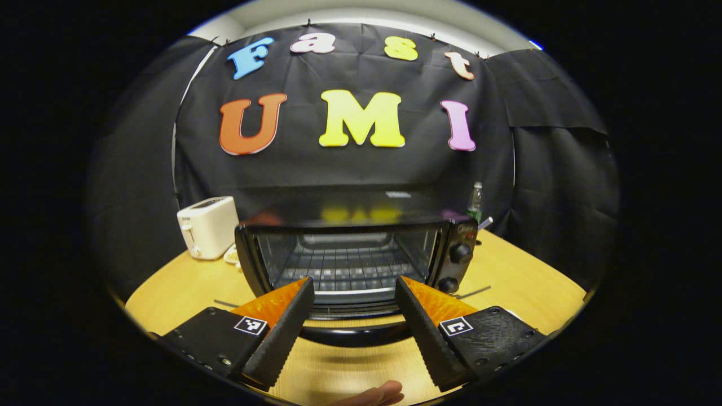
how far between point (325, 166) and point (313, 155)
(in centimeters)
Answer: Approximately 6.3 centimeters.
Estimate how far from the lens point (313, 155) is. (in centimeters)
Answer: Its depth is about 60.1 centimeters.
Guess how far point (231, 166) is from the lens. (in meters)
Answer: Somewhere near 0.549 meters.
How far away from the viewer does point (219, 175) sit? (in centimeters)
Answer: Depth: 54.2 centimeters.
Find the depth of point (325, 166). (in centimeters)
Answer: Close to 61.7 centimeters.
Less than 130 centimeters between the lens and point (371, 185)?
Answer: Yes.
